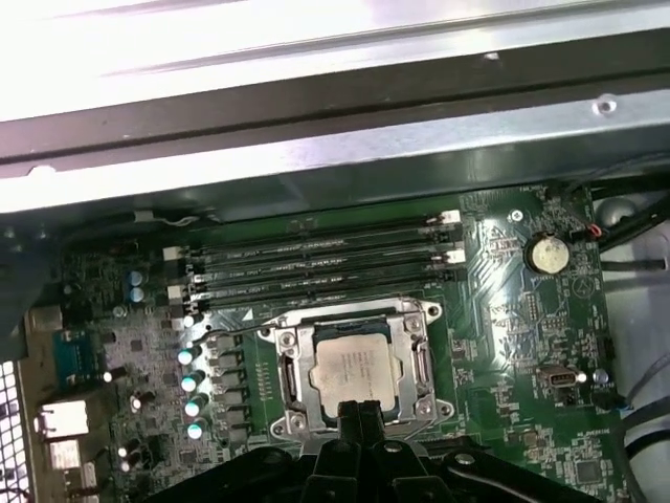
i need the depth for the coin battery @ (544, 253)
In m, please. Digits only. 0.225
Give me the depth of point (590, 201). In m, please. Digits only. 0.230
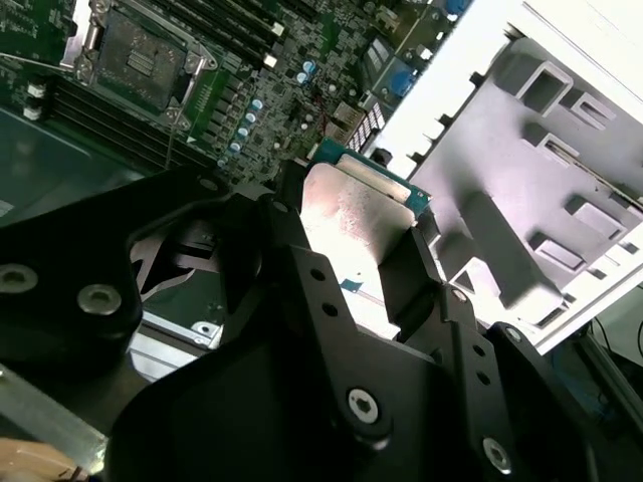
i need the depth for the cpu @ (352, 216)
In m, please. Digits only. 0.147
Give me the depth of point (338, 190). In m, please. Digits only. 0.141
